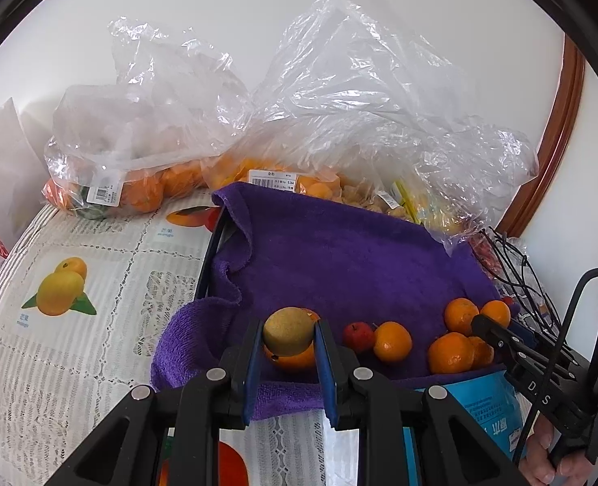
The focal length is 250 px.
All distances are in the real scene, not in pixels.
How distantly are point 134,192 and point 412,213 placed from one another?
34.1 cm

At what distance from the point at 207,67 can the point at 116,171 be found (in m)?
0.127

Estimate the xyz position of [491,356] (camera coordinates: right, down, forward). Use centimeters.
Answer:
(18.6, 10.2, 16.6)

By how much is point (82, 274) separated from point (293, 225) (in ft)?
0.733

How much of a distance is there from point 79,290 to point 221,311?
0.132 metres

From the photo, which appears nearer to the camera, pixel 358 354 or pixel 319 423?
pixel 319 423

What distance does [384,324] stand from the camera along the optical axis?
0.179 metres

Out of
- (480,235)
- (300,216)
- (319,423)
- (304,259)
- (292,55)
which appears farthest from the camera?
(480,235)

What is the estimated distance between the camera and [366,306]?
0.720ft

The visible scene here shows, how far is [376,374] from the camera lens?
7.3 cm

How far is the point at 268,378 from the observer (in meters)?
0.142

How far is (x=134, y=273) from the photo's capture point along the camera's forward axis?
7.02 inches

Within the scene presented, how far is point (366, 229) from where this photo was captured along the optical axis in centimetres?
29.8

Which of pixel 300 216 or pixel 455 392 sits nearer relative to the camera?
pixel 455 392

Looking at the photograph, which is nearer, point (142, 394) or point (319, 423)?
point (142, 394)

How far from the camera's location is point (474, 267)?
0.277 m

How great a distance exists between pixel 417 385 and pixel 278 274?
0.480ft

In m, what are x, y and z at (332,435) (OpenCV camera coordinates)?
(0.022, 0.115, 0.116)

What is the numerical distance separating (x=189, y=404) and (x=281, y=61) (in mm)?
227

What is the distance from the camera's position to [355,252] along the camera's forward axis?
0.902 feet

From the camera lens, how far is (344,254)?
0.880ft

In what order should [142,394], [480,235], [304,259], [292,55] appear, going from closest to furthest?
[142,394] < [292,55] < [304,259] < [480,235]

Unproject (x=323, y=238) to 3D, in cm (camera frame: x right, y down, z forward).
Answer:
(2.7, -0.5, 27.8)
